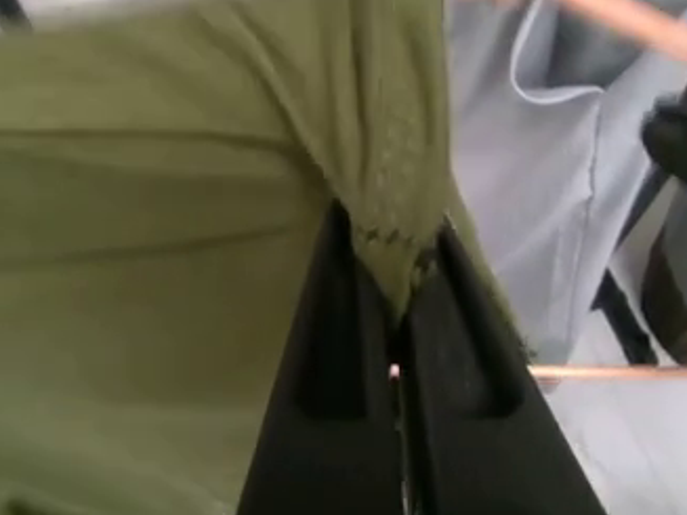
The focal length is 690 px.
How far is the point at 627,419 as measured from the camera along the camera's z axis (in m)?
1.165

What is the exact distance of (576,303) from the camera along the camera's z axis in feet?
2.256

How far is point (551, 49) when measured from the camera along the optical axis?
19.09 inches

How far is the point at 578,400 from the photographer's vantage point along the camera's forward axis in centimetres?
117.6

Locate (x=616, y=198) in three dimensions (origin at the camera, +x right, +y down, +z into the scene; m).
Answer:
(0.215, -0.047, 0.537)

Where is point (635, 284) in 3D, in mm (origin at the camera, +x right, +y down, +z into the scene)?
(531, 49, 1250)

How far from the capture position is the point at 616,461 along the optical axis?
3.720 feet

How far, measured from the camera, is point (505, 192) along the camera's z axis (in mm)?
583

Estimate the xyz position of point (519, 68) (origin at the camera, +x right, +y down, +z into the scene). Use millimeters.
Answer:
(125, -134, 476)

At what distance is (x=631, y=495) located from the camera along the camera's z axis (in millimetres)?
1112

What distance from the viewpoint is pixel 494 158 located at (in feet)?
1.888

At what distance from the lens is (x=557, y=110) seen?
1.566 feet
